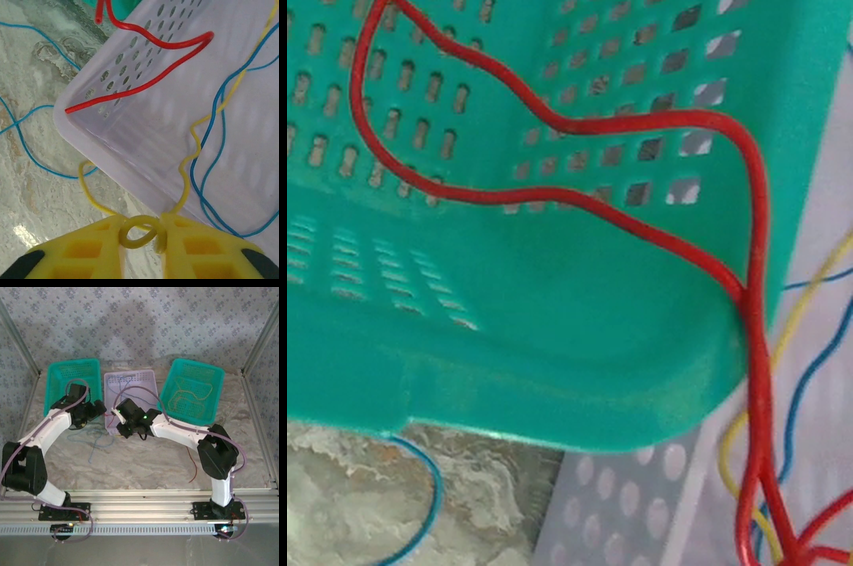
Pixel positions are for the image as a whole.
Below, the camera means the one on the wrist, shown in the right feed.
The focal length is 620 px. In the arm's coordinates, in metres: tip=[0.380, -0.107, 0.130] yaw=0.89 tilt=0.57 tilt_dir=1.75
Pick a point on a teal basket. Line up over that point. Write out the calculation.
Teal basket: at (340, 311)
Going straight down, the gripper lands at: (408, 428)
Gap right in the image ≈ -0.029 m
Gap up in the image ≈ 0.037 m
Image right, in the arm's axes = (cos(yaw), sin(yaw)) = (cos(0.89), sin(0.89)) = (0.629, 0.777)
Image up, in the arm's axes = (-sin(yaw), cos(yaw)) = (-0.777, 0.629)
Move = gap right × image right + gap up × image up = -0.029 × (0.629, 0.777) + 0.037 × (-0.777, 0.629) = (-0.047, 0.001) m
Goal = tip + move = (0.380, -0.107) + (-0.047, 0.001) = (0.333, -0.106) m
Length of the move = √((-0.047)² + 0.001²) = 0.047 m
Lined up before the move (within 0.02 m)? 0.047 ≥ 0.02, so no
